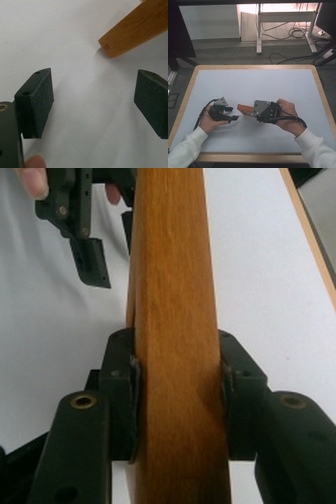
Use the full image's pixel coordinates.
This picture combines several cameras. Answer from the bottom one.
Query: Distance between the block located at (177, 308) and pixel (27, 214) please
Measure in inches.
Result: ~9 in
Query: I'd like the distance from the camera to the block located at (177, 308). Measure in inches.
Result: Looks like 3 in.
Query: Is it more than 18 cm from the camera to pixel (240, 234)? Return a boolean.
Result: True
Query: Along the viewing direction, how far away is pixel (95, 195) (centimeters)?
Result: Roughly 29 cm.
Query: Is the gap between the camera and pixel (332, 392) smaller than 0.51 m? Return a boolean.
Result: True
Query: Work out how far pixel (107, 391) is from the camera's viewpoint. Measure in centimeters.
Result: About 8 cm.
